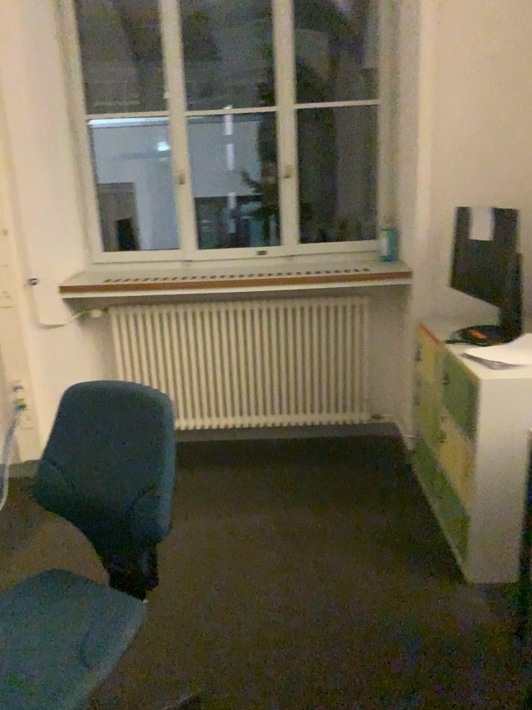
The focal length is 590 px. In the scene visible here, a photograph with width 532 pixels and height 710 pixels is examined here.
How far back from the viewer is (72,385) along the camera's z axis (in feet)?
5.19

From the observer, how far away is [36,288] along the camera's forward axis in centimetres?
298

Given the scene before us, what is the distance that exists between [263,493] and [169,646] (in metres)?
1.04

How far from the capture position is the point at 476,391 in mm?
2027

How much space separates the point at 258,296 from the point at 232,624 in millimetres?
1715

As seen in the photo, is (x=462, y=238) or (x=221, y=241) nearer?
(x=462, y=238)

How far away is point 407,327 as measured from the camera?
3.04 meters

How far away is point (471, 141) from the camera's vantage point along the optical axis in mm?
2736

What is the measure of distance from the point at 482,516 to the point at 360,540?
0.54 meters

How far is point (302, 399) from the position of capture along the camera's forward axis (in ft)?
11.1

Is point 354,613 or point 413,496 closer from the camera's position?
point 354,613

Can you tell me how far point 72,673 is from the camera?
1.19 meters

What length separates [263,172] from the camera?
326 centimetres

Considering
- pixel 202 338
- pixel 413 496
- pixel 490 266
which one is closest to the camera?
pixel 490 266

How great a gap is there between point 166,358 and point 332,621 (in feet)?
5.71

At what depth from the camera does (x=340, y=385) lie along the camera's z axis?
3.37 metres

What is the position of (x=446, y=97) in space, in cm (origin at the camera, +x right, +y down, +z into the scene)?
(83, -114, 269)

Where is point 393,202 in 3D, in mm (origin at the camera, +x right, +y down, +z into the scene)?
(665, -748, 3047)

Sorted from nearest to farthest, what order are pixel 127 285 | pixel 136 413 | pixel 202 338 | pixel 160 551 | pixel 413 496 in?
pixel 136 413 → pixel 160 551 → pixel 413 496 → pixel 127 285 → pixel 202 338

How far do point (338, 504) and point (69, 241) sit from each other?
2.01 meters

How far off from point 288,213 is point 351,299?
0.59 m

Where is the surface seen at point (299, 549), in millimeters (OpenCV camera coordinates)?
(143, 836, 2441)
